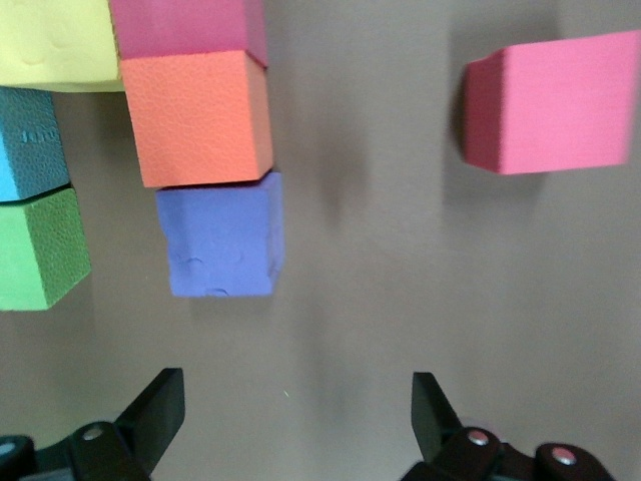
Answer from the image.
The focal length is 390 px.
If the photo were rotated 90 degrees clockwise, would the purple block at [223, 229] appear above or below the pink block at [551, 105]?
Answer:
above
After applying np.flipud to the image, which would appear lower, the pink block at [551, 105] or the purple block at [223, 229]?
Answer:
the pink block
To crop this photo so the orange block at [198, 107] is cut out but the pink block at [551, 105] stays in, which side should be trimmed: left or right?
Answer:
left
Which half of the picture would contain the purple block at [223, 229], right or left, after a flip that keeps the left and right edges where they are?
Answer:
left
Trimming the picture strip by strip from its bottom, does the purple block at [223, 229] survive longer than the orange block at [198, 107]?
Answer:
no
